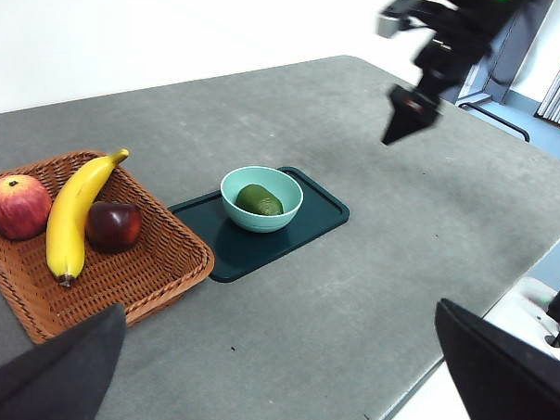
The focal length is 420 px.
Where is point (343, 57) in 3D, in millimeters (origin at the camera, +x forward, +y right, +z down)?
(1292, 194, -468)

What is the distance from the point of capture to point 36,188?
0.514 metres

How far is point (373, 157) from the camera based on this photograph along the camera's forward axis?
857mm

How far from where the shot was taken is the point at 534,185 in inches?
34.19

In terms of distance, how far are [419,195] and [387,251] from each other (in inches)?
7.42

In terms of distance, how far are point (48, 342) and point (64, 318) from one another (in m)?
0.410

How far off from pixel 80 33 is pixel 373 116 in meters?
0.637

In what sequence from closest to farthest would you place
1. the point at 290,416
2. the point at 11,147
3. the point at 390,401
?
the point at 290,416
the point at 390,401
the point at 11,147

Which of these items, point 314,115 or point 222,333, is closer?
point 222,333

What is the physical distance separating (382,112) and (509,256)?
1.581 feet

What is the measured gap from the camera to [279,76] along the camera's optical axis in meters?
1.098

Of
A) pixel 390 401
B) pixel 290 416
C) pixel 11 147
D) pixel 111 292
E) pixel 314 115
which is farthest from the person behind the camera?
pixel 314 115

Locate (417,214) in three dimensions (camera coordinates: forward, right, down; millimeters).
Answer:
(730, 239, 8)

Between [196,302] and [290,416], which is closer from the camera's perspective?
[290,416]

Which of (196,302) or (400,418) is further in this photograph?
(196,302)

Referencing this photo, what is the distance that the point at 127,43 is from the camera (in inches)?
33.22

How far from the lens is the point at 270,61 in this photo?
1131 millimetres

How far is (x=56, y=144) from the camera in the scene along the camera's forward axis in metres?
0.712

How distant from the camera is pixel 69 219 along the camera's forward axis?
51.5cm

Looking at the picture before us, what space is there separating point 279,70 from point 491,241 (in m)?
0.696

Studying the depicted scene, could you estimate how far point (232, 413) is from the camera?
16.46 inches

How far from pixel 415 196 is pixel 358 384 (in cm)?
41.1

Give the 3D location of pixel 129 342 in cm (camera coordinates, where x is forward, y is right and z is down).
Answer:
(45.9, -16.3, 14.4)
